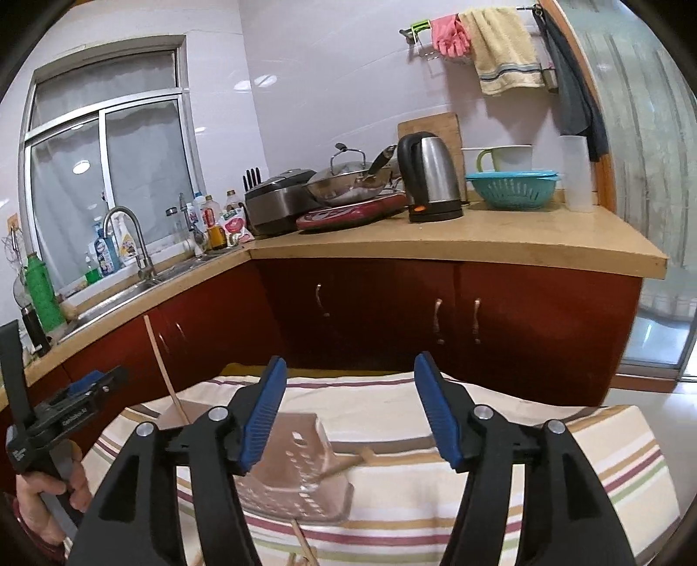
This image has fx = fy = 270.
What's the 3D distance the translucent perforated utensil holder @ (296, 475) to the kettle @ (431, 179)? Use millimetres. Approx. 634mm
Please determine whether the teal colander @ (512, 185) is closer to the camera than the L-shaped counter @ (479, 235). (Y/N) N
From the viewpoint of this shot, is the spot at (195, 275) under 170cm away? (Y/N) Y
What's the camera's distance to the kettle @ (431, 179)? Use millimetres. Approx. 582mm
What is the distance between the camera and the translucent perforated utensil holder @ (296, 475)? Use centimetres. Approx. 19.0cm
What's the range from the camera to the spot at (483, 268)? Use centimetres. Approx. 43.5cm
